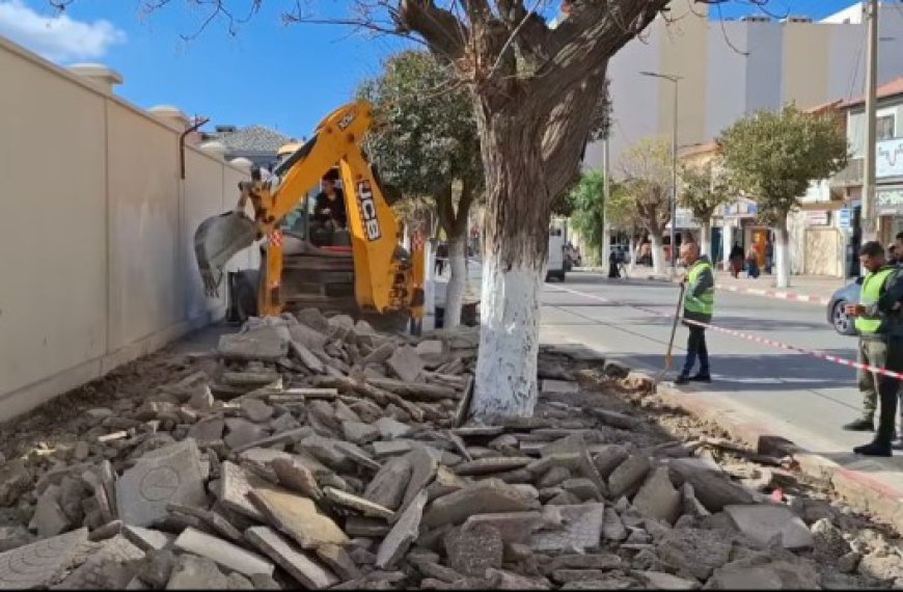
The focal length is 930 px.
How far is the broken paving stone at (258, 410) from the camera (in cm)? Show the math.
Opposite edges: (240, 410), (273, 410)
True size ≈ 24.3 cm
Size in the image = 273 - 240 = 33 px
Distance from the camera = focal length * true size / size in the image = 930 * 24.3 / 33 = 684.8 cm
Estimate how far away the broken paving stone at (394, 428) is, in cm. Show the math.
Opposite edges: (374, 422), (406, 436)
True size ≈ 24.9 cm
Size in the image = sqrt((406 - 374)^2 + (436 - 422)^2) = 35 px
Distance from the camera = focal length * true size / size in the image = 930 * 24.9 / 35 = 661.6 cm
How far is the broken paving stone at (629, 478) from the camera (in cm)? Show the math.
Opposite edges: (609, 495), (648, 456)
True size ≈ 32.4 cm
Size in the image = sqrt((648 - 609)^2 + (495 - 456)^2) = 55 px
Distance from the camera = focal length * true size / size in the image = 930 * 32.4 / 55 = 547.9 cm
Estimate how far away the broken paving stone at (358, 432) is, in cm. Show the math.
Opposite edges: (341, 430), (380, 434)
True size ≈ 27.0 cm
Size in the image = sqrt((380 - 341)^2 + (434 - 430)^2) = 39 px
Distance from the camera = focal length * true size / size in the image = 930 * 27.0 / 39 = 643.8 cm
